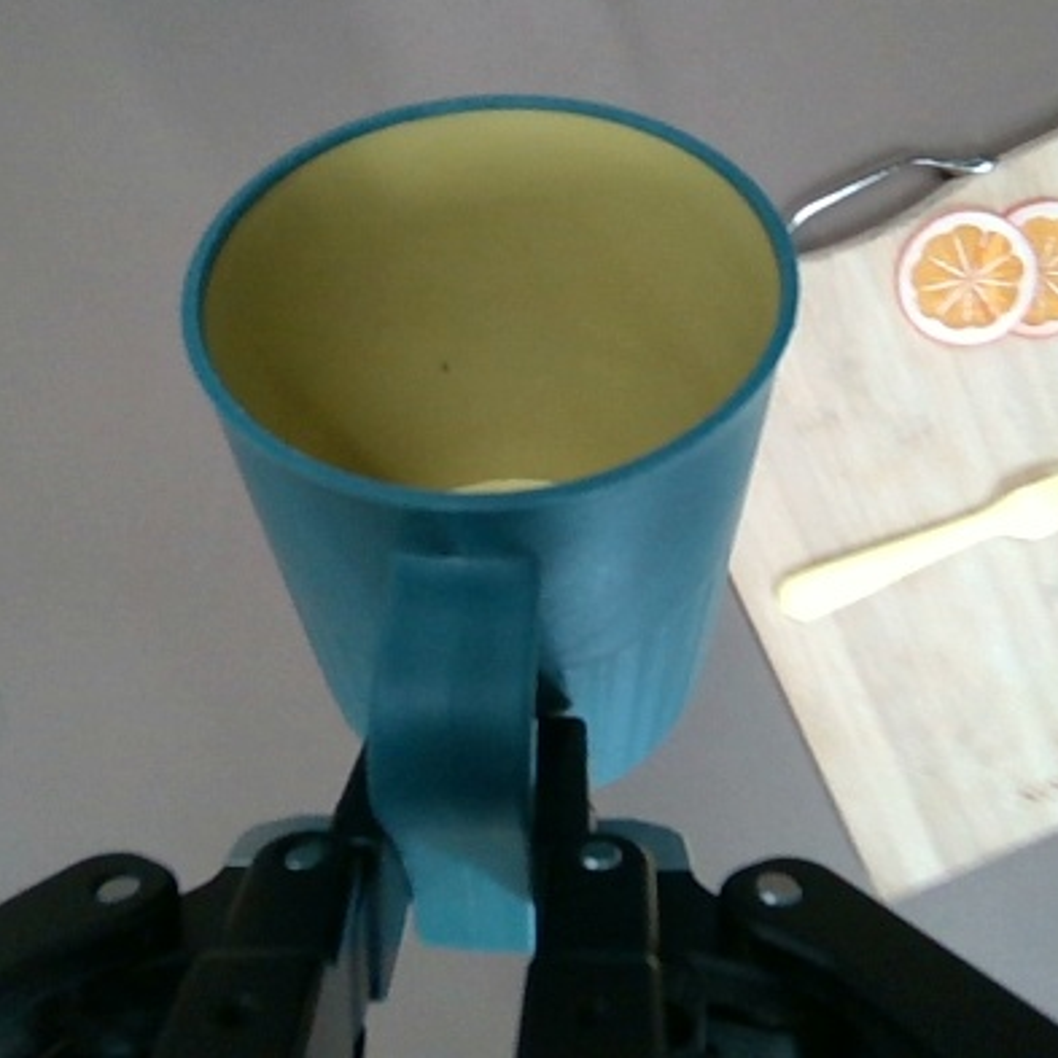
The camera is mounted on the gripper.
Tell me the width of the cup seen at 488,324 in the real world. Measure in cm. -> For the cup seen at 488,324, the width is 6.9 cm.
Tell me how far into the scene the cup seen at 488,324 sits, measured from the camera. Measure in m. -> From the viewpoint of this photo, the cup seen at 488,324 is 0.186 m away.
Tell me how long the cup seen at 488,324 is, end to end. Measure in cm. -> Tip to tip, the cup seen at 488,324 measures about 10.8 cm.
